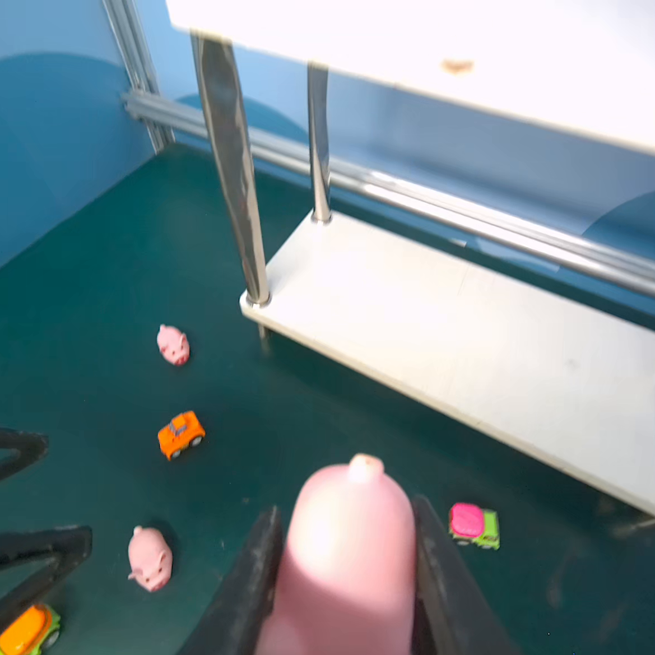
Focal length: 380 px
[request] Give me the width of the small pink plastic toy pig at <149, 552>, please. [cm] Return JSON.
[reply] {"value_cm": 4}
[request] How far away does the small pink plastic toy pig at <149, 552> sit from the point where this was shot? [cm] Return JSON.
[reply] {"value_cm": 34}
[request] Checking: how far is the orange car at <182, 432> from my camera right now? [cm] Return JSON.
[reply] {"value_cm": 40}
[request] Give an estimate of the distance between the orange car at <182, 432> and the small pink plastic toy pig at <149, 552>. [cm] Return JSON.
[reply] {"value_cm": 10}
